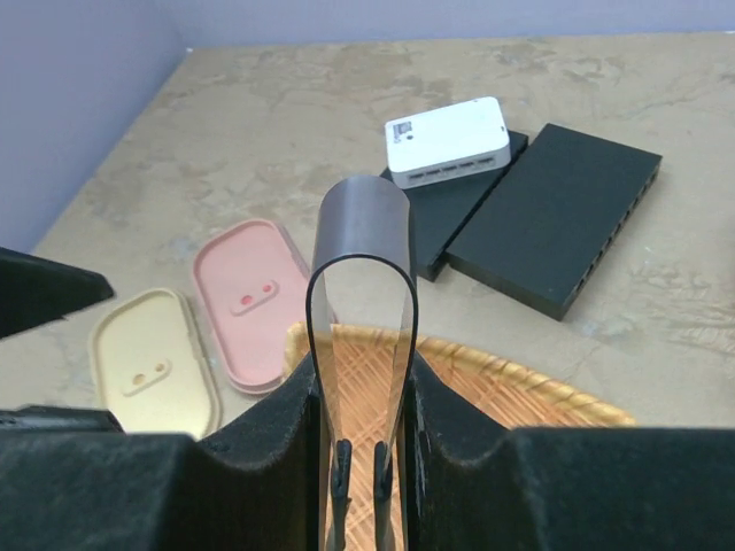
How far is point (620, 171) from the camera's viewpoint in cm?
39.4

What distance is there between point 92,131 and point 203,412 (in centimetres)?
46.5

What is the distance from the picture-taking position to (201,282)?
0.48 meters

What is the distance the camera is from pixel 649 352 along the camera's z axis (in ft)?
1.10

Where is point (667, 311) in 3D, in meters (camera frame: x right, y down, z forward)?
(0.212, 0.026, 0.348)

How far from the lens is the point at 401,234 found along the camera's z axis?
81mm

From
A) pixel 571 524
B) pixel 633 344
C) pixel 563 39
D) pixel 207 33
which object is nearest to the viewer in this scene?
pixel 571 524

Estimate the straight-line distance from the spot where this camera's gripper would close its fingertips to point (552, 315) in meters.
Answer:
0.26

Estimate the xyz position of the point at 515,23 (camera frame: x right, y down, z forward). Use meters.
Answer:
(0.164, -0.281, 0.554)

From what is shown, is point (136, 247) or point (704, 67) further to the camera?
point (136, 247)

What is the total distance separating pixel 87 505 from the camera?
0.103 ft

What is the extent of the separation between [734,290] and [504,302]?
0.16m

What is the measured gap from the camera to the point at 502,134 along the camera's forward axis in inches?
16.50

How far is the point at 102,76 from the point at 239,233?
14.08 inches

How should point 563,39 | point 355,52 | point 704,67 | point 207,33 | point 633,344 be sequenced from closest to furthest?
point 633,344 → point 704,67 → point 563,39 → point 355,52 → point 207,33

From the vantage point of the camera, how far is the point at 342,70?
24.48 inches

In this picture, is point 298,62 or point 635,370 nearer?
point 635,370

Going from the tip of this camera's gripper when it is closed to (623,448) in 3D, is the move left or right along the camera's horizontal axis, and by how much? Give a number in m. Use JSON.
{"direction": "right", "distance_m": 0.019}

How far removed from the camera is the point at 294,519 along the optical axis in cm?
6.7

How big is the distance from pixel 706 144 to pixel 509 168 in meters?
0.17

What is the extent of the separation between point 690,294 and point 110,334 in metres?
0.50

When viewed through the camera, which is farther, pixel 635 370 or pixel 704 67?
pixel 704 67

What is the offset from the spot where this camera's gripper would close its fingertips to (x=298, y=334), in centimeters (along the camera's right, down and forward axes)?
(-4.7, 1.3, 19.6)

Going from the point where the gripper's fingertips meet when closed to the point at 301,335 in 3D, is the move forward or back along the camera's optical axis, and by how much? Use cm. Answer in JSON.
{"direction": "forward", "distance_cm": 19.7}

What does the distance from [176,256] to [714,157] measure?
50.5 cm

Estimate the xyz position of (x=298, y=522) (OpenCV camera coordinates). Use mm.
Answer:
(-10, 35, 70)

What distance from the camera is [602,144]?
0.41 metres
